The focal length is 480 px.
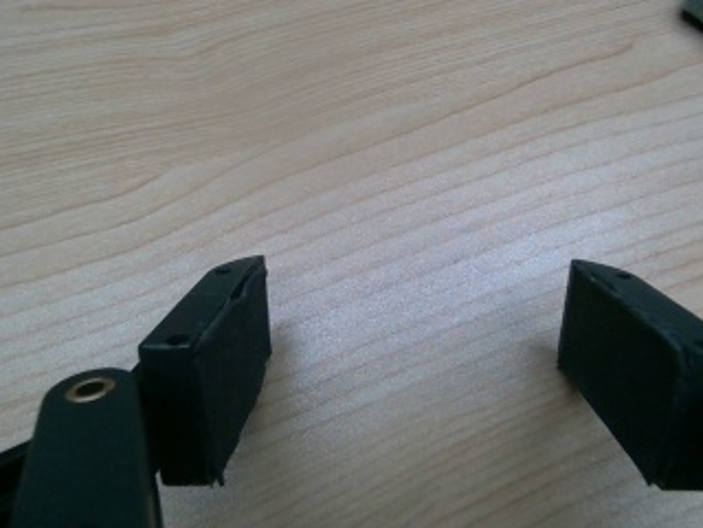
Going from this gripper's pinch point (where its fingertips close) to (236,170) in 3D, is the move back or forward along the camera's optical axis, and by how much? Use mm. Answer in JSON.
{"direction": "forward", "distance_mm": 20}

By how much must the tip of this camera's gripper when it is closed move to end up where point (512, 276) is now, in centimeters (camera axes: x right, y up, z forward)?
(2.5, 0.5, 0.1)

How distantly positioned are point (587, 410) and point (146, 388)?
0.09 meters

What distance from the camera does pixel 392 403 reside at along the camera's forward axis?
100 millimetres

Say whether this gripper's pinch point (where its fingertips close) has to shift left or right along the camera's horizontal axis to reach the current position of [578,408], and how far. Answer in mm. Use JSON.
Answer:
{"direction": "right", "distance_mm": 34}

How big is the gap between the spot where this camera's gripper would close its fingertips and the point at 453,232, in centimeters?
2.1

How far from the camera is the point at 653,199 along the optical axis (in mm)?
124

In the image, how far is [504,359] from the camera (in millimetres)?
104

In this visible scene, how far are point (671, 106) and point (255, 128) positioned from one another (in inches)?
4.98

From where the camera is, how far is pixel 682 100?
0.14 metres

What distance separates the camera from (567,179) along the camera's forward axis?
129 mm

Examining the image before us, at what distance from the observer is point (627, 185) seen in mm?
127

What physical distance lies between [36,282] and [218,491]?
6.9 centimetres

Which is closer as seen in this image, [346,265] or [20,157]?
[346,265]

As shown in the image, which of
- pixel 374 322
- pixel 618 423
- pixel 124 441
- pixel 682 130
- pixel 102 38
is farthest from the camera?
pixel 102 38

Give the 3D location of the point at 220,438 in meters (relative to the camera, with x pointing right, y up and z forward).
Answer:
(-0.018, -0.024, 0.067)

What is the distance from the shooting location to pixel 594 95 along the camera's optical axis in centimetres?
14.5

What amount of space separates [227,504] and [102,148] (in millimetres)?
104

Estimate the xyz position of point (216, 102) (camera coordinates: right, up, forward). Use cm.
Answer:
(-4.1, 4.9, 14.7)

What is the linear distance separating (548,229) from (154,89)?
0.12 metres

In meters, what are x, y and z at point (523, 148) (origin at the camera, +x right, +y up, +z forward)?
(0.049, 0.033, 0.135)

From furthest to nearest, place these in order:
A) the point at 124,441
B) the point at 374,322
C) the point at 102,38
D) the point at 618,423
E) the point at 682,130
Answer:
the point at 102,38, the point at 682,130, the point at 374,322, the point at 618,423, the point at 124,441

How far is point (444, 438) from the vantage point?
0.314 ft

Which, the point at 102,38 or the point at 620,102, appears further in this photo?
the point at 102,38

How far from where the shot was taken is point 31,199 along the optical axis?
0.427ft

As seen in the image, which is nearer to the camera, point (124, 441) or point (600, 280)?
point (124, 441)

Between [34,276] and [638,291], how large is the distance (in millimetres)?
131
